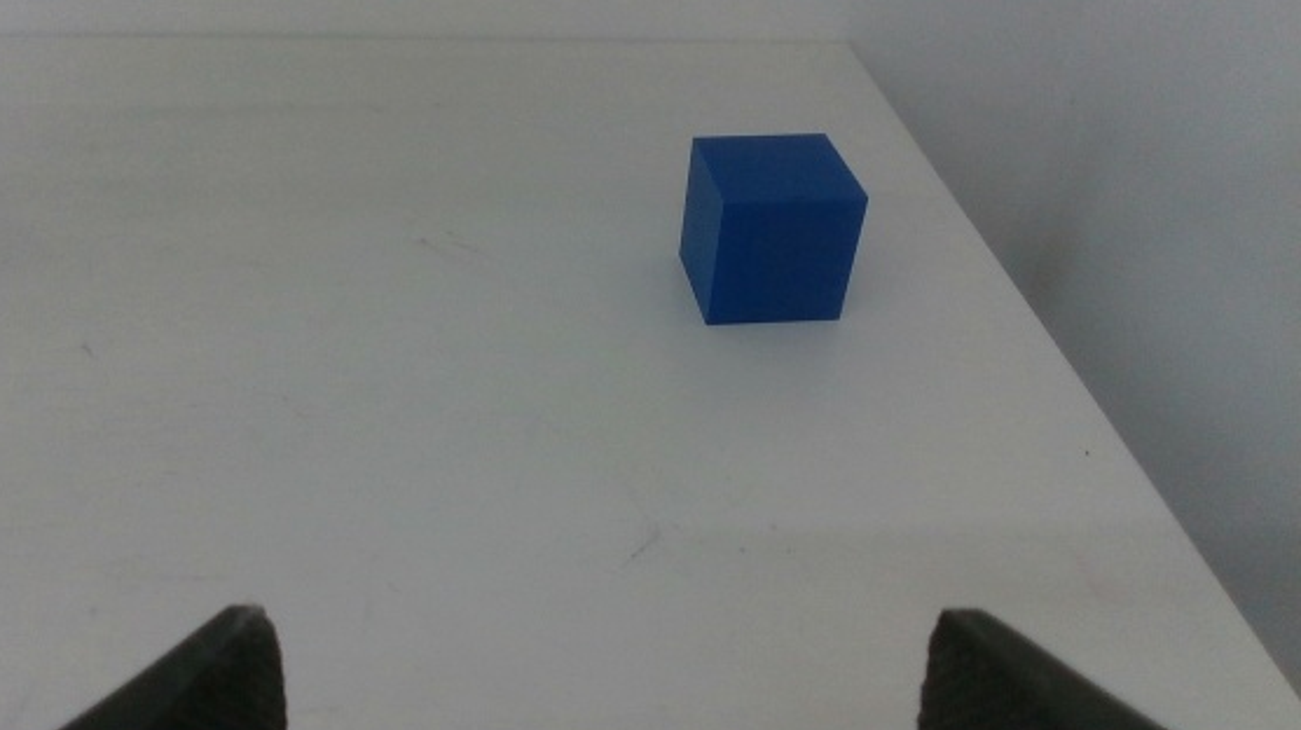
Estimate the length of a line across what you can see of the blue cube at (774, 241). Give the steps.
Actual span ≈ 6.6 cm
Opposite edges: (771, 137), (777, 320)
Span in the image = √((777 − 771)² + (320 − 137)²) = 183 px
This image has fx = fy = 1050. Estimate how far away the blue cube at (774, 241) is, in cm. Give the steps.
Distance from the camera = focal length × actual span / span in the image = 1050 × 6.6 / 183 = 37.9 cm
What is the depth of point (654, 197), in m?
0.463
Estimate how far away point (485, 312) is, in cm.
39.2
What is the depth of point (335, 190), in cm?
46.3
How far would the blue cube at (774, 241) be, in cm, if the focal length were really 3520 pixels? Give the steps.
Distance from the camera = focal length × actual span / span in the image = 3520 × 6.6 / 183 = 127.0 cm
